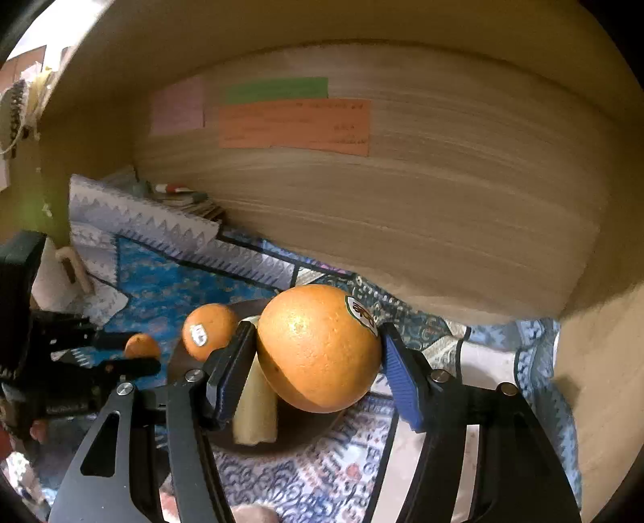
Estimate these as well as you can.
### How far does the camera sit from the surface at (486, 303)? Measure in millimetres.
261mm.

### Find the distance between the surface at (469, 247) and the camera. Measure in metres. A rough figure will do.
0.24m.

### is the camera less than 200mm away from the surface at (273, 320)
Yes.

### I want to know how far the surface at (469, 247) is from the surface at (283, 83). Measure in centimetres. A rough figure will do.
28cm.

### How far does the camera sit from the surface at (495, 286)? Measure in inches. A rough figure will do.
10in.

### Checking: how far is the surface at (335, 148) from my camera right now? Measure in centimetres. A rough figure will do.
25cm.

